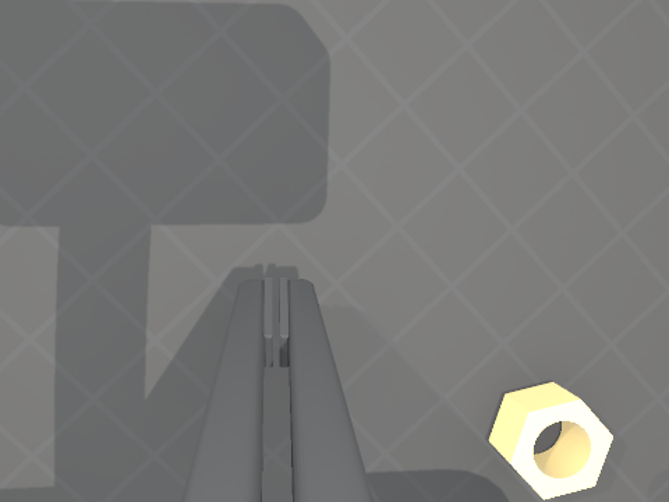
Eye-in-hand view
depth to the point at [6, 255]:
10 cm
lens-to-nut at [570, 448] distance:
12 cm
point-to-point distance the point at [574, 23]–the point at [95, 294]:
11 cm
